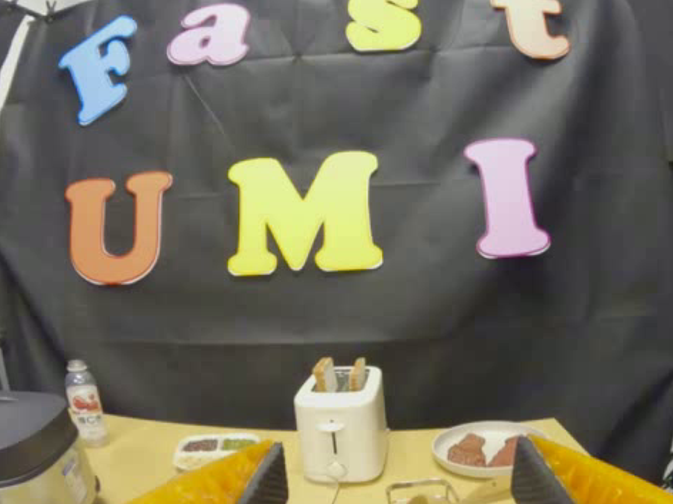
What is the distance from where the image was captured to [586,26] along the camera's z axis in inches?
39.16

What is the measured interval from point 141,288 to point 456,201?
0.78 m

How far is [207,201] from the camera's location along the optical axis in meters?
1.07

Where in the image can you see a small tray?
(213, 446)

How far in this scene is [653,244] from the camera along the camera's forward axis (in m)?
0.91

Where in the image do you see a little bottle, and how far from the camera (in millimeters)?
(83, 400), 749 millimeters

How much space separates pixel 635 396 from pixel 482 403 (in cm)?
39.2

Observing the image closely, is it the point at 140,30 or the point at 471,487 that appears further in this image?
the point at 140,30

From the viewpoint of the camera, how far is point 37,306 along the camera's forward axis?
98.4 centimetres

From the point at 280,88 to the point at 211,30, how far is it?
0.987ft

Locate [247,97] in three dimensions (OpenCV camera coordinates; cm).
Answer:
(-23.3, -44.3, 109.1)

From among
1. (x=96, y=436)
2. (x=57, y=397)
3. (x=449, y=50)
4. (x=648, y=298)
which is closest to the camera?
(x=57, y=397)

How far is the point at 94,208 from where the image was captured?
103.4 centimetres

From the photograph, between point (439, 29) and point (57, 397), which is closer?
point (57, 397)

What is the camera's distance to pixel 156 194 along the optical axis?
1052 mm

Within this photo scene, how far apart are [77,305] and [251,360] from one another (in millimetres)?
469

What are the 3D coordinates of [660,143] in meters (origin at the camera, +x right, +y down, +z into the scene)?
(0.820, -0.332, 0.933)

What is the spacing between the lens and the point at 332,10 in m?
1.11

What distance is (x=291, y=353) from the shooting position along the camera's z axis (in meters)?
1.01
